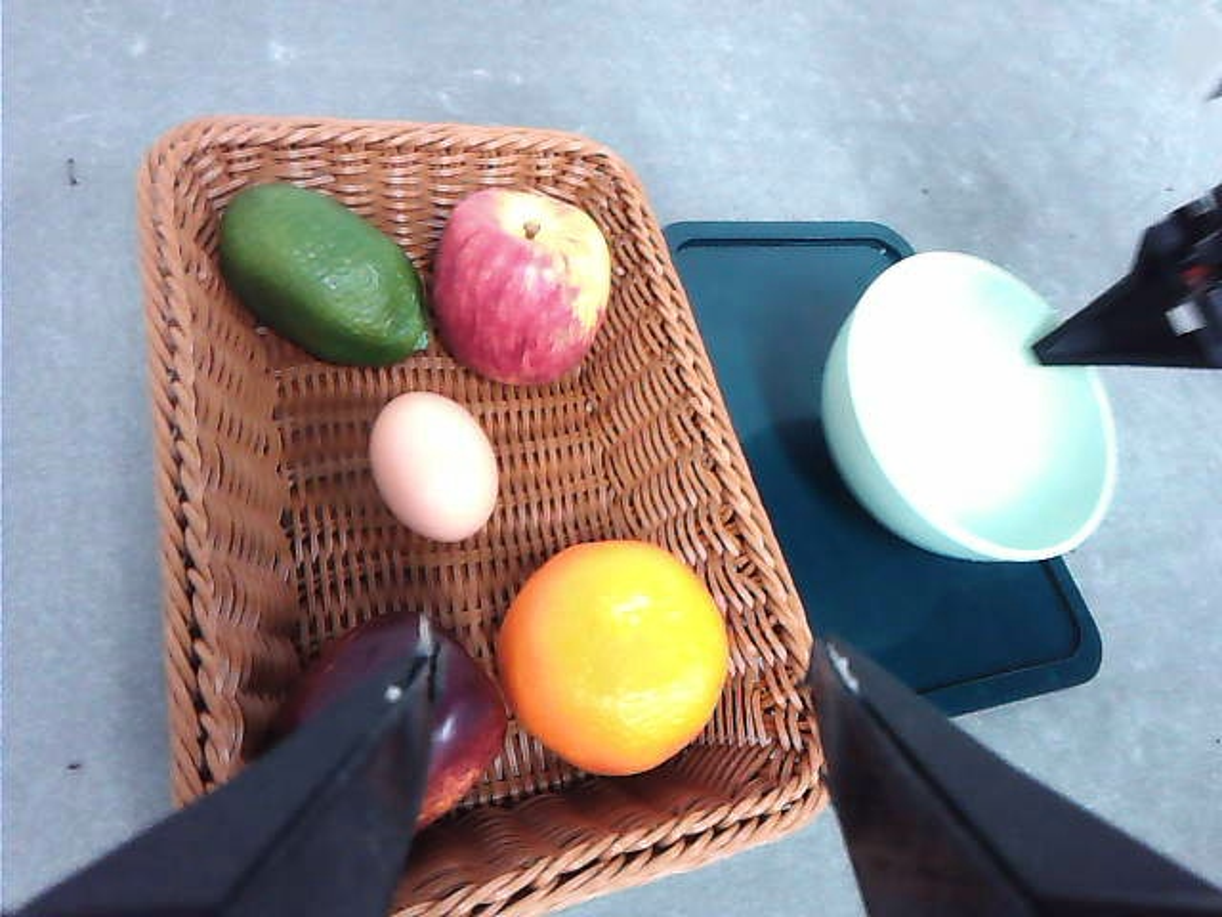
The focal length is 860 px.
Along the camera's left-right direction, which way would the orange located at (613, 648) have to move to get closer to the green fruit located at (308, 266): left or right?
Left.
A crop window starts centred on the image; to bring it closer to the green fruit located at (308, 266), should it slide right or left?
Left.
